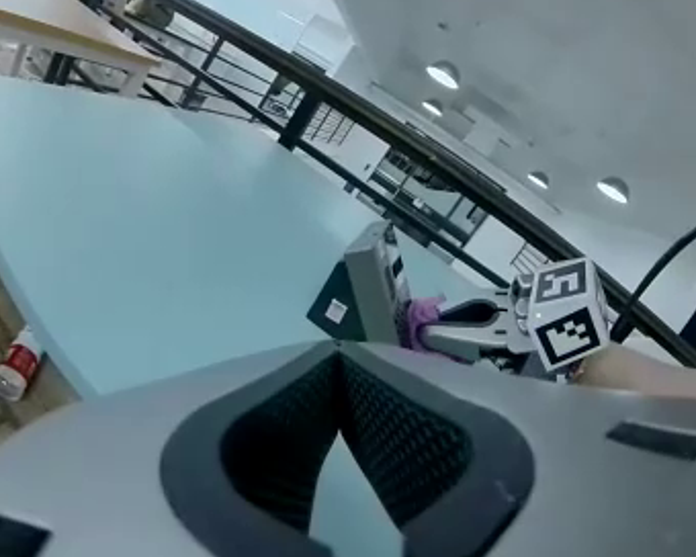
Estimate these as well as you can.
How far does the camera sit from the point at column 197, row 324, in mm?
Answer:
230 mm
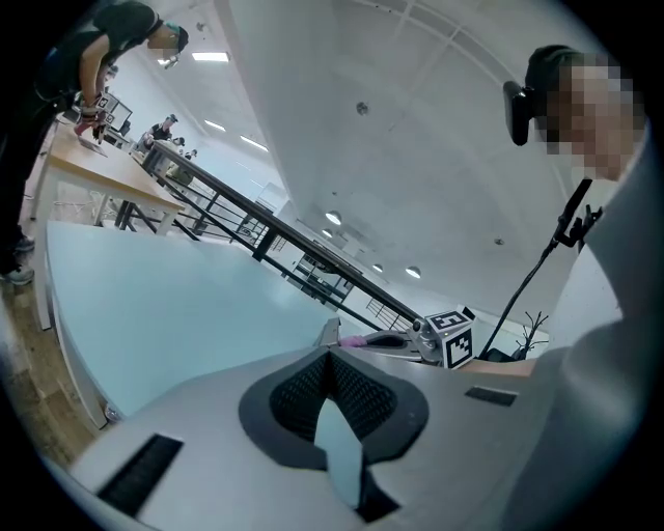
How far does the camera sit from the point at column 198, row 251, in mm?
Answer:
406 mm
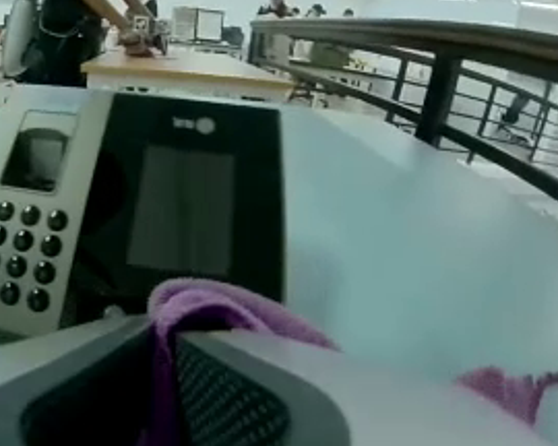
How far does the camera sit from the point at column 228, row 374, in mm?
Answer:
88 mm
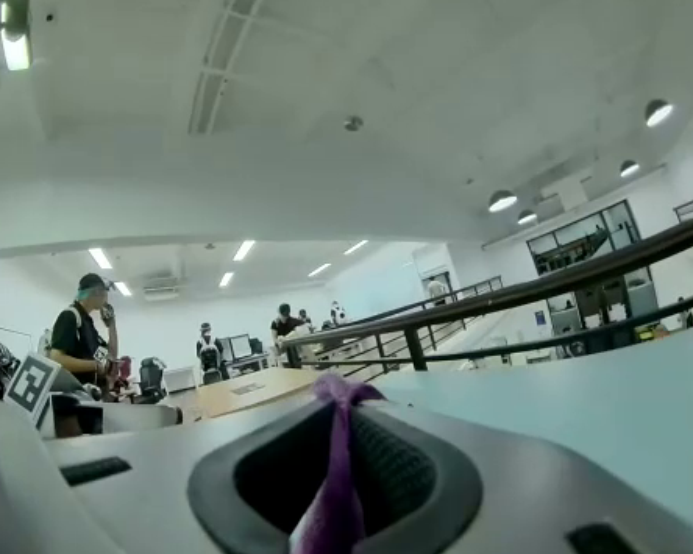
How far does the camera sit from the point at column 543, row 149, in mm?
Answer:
3452 mm
